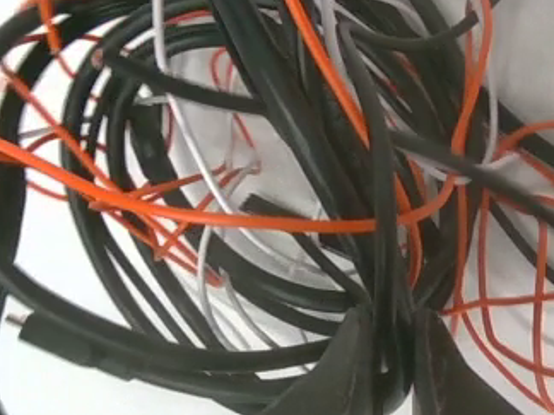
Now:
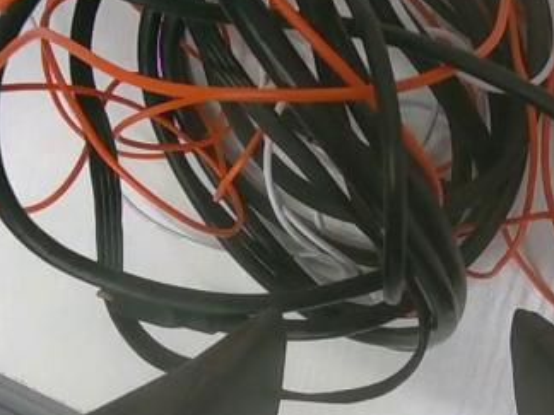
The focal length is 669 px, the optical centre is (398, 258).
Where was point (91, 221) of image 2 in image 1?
hidden
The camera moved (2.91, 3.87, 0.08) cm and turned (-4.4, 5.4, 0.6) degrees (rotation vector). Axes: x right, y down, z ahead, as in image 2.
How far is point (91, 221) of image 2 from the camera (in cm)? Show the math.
Same point in image 1: hidden, so can't triangulate
Depth ≈ 25.5 cm
